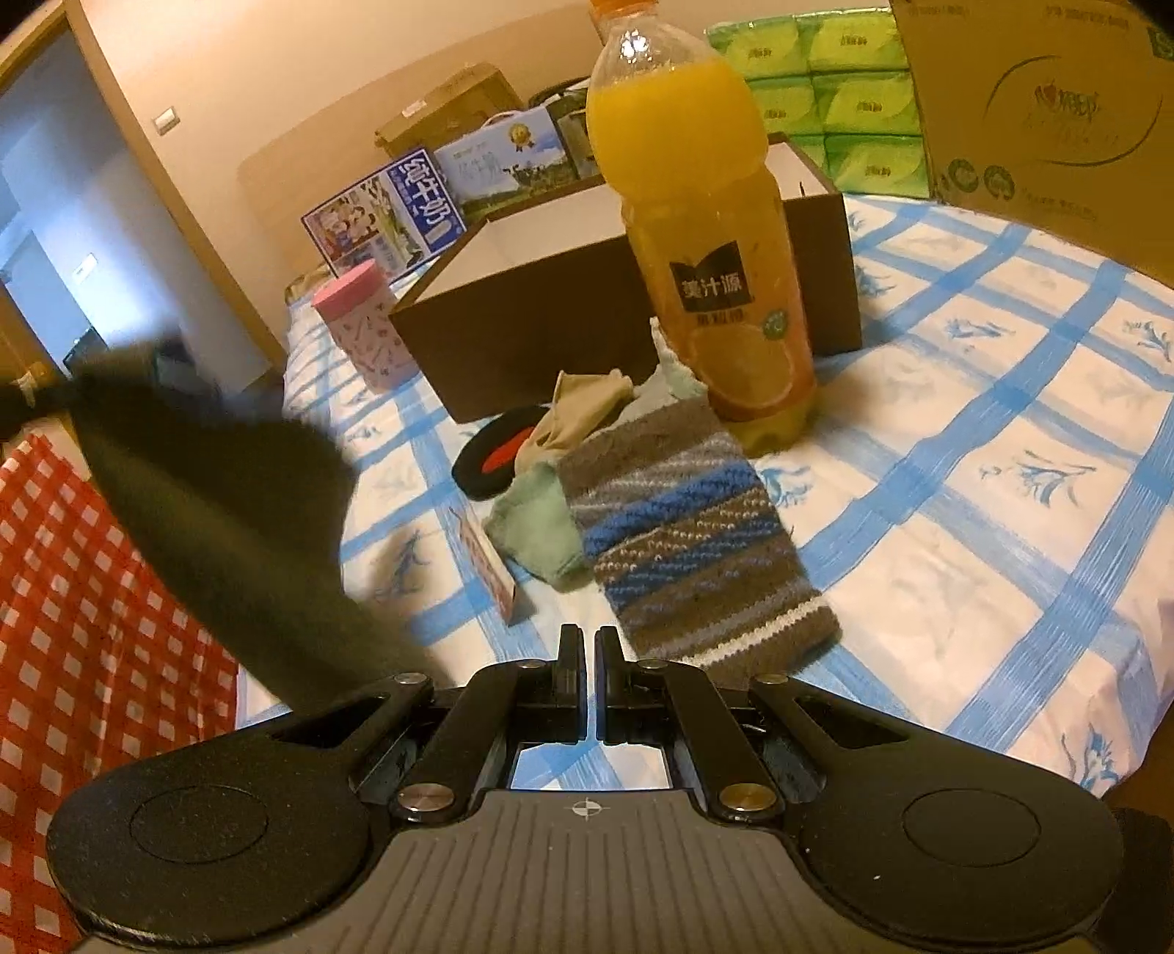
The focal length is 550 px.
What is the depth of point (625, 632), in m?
0.249
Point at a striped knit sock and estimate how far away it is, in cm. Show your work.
Location: (690, 529)
Edge pixels: (604, 594), (771, 504)
Size in the image = sqrt((771 - 604)^2 + (594 - 504)^2) = 190 px
Actual size: about 9.1 cm
Distance = focal length * actual size / size in the image = 550 * 9.1 / 190 = 26.3 cm
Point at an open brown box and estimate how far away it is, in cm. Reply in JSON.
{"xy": [544, 323], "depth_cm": 37.8}
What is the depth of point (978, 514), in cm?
22.7
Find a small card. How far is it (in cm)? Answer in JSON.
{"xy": [492, 566], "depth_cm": 30.2}
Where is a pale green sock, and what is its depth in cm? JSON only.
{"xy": [536, 529], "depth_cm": 30.5}
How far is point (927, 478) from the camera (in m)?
0.256
